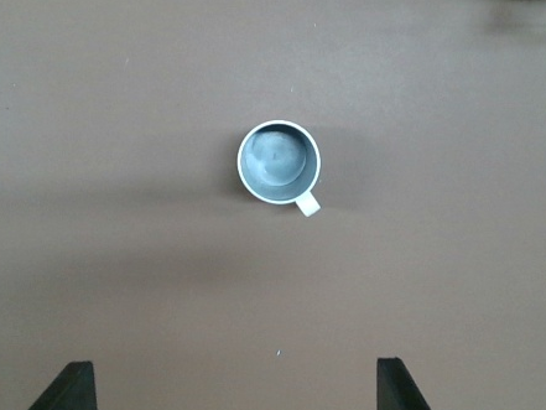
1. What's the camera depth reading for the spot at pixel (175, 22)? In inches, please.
It's 21.2 inches away.
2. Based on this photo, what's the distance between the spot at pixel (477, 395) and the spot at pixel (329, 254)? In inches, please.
About 10.7 inches apart.
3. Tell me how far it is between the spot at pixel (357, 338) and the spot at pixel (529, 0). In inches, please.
It's about 17.7 inches.
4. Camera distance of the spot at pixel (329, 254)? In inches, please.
Somewhere near 23.2 inches.
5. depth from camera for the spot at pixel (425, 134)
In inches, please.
Its depth is about 22.2 inches.
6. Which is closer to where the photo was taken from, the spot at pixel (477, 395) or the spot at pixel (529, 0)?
It looks like the spot at pixel (529, 0) is nearer.
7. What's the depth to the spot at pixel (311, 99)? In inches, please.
I'd estimate 21.9 inches.
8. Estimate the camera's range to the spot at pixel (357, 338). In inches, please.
It's about 24.0 inches away.
